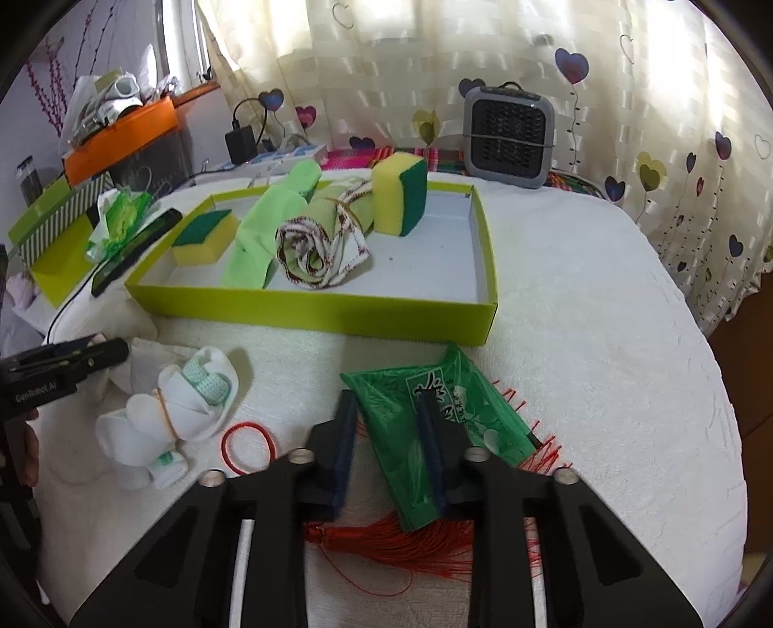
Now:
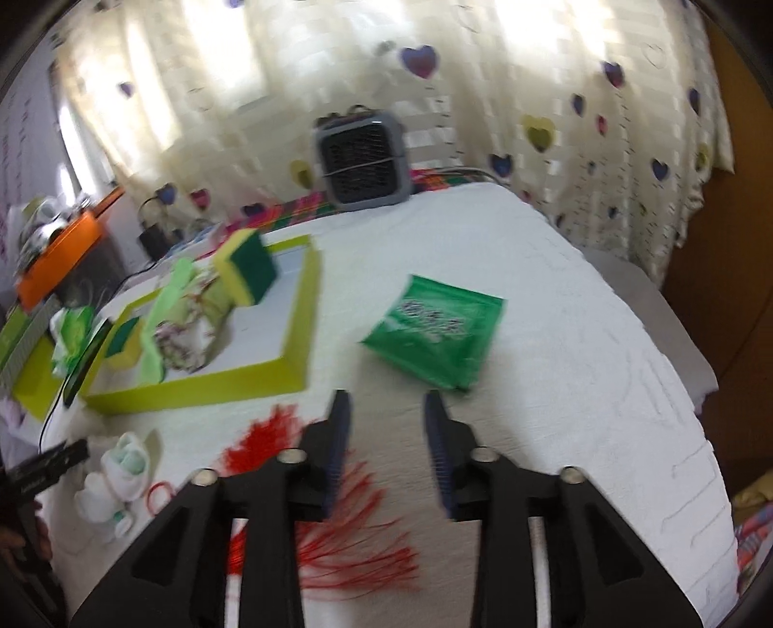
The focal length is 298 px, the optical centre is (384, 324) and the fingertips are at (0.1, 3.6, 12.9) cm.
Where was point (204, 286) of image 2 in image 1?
[351, 196]
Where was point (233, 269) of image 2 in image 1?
[398, 189]
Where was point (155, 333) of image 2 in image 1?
[288, 227]
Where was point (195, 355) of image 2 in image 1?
[335, 269]
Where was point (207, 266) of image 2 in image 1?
[343, 178]
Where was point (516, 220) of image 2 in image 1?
[640, 248]
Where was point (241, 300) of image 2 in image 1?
[385, 226]
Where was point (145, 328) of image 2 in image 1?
[243, 223]
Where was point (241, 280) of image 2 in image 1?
[400, 204]
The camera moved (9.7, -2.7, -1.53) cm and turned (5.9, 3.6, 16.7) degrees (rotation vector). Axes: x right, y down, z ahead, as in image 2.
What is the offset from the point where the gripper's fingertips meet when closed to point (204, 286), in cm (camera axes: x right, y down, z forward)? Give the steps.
Match in image 1: (351, 196)
Lens distortion: too large to triangulate
Depth ≈ 22.3 cm
Right of the camera ≈ -15.7 cm
Down from the camera ≈ -3.3 cm
From the fingertips = (right, down, depth) - fingertips = (-15.7, -3.3, 22.3) - (0.1, 3.6, 12.9) = (-15.8, -6.9, 9.4) cm
If I closed now, would that point be between the fingertips? no
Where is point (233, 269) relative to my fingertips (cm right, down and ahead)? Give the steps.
Match in image 1: (398, 189)
Lens distortion: too large to triangulate
Depth ≈ 22.1 cm
Right of the camera ≈ -12.5 cm
Down from the camera ≈ -4.5 cm
From the fingertips = (right, down, depth) - fingertips = (-12.5, -4.5, 22.1) - (0.1, 3.6, 12.9) = (-12.6, -8.1, 9.2) cm
If I closed now, would that point be between the fingertips? no
